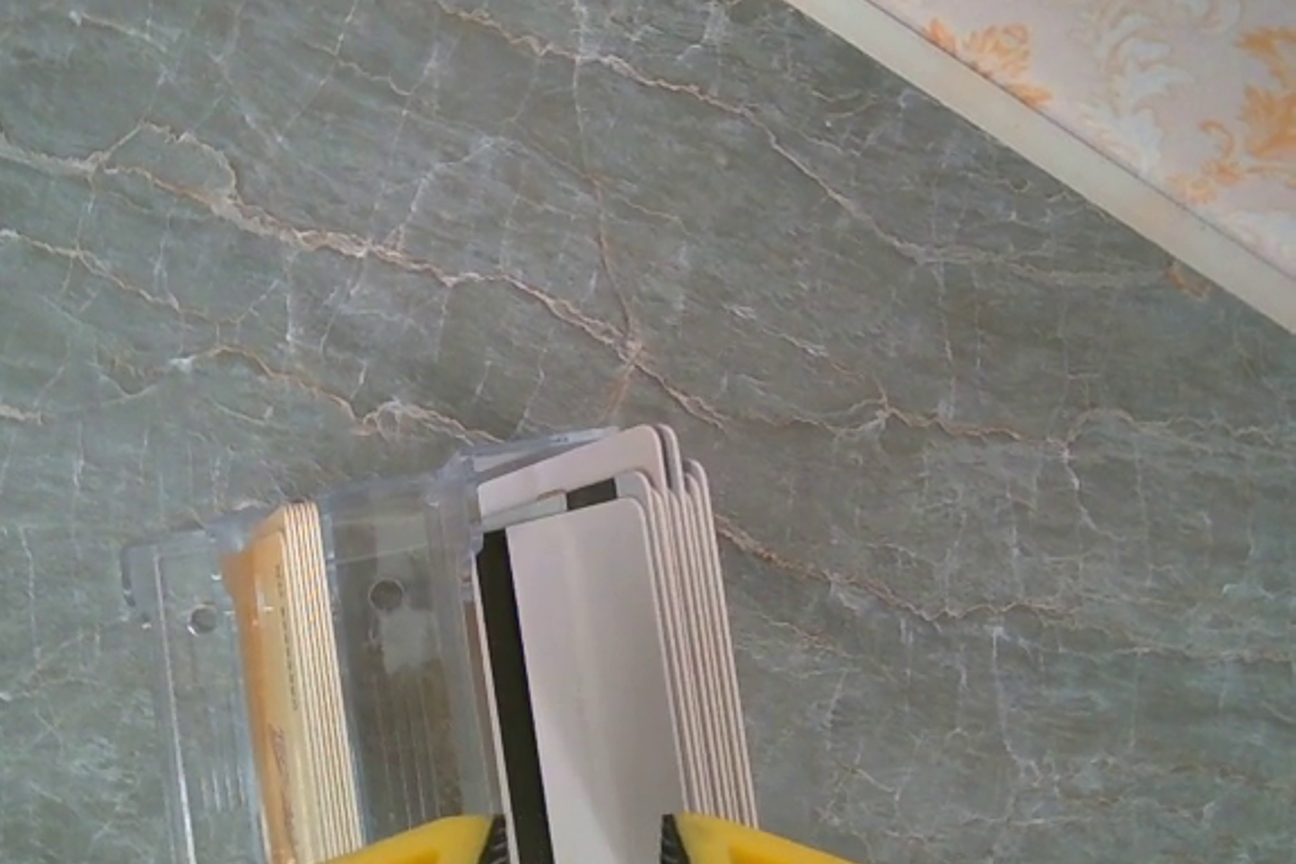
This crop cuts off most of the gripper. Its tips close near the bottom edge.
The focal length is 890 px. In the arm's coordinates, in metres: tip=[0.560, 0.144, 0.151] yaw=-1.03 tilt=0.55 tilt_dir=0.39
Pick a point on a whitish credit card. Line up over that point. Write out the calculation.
Whitish credit card: pixel (608, 686)
Spot straight below the gripper: (564, 793)
Error right in the image: about 0.005 m
Error up in the image: about 0.016 m
Image right, in the arm's axes = (cos(yaw), sin(yaw)) = (cos(-1.03), sin(-1.03)) = (0.515, -0.857)
Image up, in the arm's axes = (-sin(yaw), cos(yaw)) = (0.857, 0.515)
Move = error right * image right + error up * image up = 0.005 * (0.515, -0.857) + 0.016 * (0.857, 0.515) = (0.016, 0.004) m
Goal = tip + move = (0.560, 0.144) + (0.016, 0.004) = (0.576, 0.148) m
Distance to move = sqrt(0.016^2 + 0.004^2) = 0.016 m
Lined up before the move (within 0.02 m)? 0.016 < 0.02, so yes
